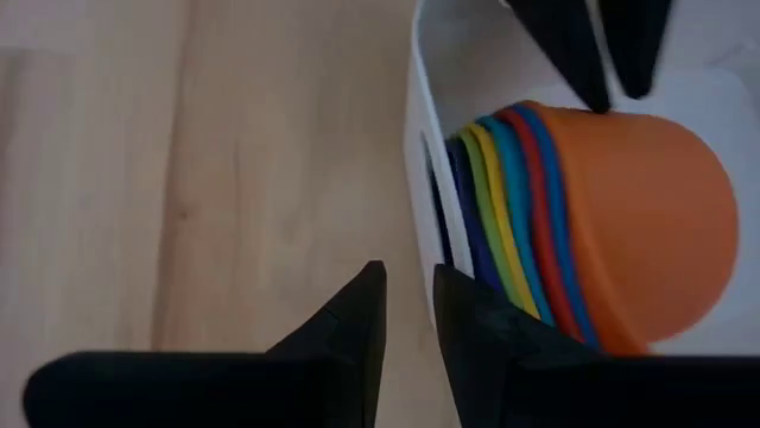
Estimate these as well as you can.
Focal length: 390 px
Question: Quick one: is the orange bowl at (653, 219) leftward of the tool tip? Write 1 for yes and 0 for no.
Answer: 0

